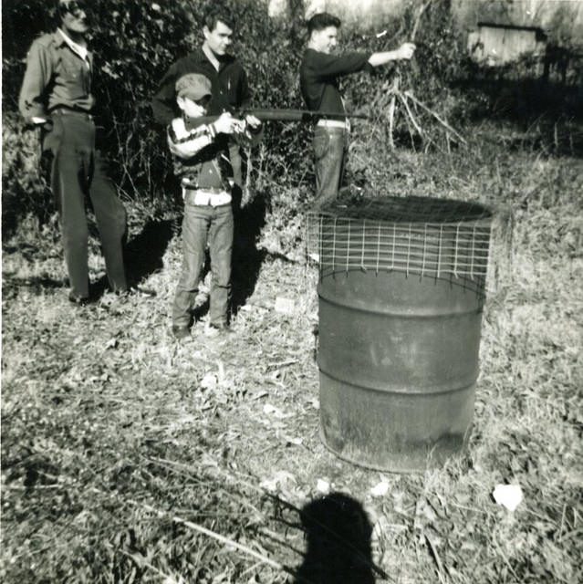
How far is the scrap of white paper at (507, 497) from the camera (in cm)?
267.8
